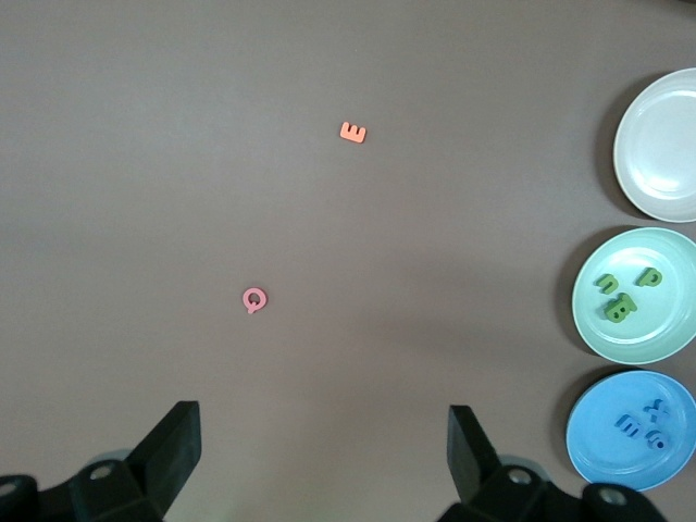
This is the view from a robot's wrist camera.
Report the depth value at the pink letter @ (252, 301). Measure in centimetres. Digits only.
60.8
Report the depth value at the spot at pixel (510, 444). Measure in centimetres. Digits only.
64.9
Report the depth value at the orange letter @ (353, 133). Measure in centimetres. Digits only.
56.7
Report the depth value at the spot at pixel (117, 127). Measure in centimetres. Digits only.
57.0
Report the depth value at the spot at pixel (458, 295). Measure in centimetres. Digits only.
61.1
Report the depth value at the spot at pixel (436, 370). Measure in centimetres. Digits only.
62.9
